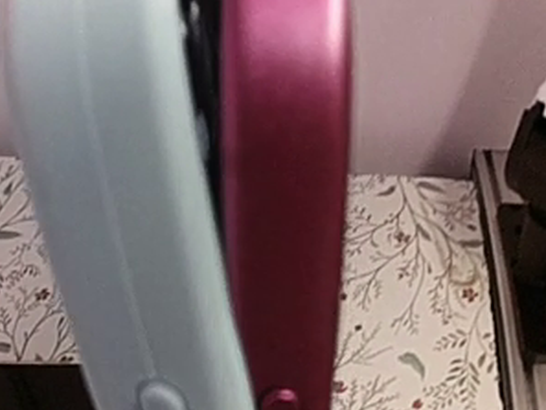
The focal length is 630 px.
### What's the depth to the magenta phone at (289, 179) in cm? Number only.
3.7

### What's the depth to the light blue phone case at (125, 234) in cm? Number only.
3.6

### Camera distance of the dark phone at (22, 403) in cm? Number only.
40.9

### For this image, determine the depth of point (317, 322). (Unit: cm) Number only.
4.1

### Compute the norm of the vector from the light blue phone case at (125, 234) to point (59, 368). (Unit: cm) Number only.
44.6

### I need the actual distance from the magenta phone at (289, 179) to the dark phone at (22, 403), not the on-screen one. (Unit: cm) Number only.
43.8

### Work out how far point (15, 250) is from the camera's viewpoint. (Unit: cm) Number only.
57.4

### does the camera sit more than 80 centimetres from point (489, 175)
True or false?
false

